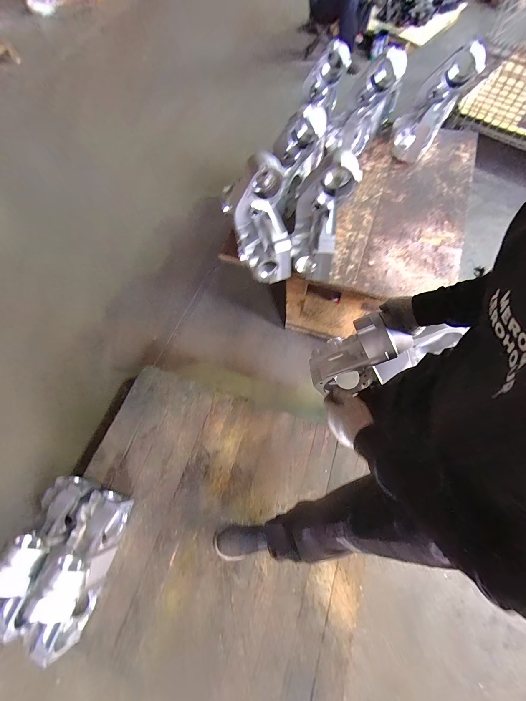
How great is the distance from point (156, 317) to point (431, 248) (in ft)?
5.345

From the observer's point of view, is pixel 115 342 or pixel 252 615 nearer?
pixel 252 615

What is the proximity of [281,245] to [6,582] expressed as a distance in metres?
1.337

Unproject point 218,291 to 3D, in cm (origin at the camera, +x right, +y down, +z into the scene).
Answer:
(-28.4, -37.1, 169.2)

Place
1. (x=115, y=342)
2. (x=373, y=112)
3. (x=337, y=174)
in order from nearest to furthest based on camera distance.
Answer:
(x=337, y=174) → (x=373, y=112) → (x=115, y=342)

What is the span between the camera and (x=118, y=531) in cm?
104.9

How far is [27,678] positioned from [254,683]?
0.957 metres

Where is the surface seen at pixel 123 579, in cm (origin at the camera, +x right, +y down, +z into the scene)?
(-53.8, 88.4, 103.3)

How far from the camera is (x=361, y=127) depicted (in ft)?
4.038

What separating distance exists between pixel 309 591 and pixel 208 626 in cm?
38.4

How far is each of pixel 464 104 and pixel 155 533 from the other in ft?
10.358

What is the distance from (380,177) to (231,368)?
1211 millimetres

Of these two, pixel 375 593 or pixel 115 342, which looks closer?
pixel 375 593

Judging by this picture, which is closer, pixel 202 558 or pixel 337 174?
pixel 337 174

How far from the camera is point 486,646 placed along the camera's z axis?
1.000 m

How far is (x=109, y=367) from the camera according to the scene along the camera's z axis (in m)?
1.752

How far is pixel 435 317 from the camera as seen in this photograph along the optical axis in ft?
1.771

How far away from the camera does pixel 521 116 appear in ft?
5.664

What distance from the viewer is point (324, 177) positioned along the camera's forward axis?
90.0 centimetres

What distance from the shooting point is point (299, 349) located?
1.497m

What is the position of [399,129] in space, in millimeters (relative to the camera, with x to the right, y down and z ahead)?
(621, -1005, 1218)

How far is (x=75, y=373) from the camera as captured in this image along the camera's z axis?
5.377 feet

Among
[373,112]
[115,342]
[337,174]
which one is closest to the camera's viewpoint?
[337,174]
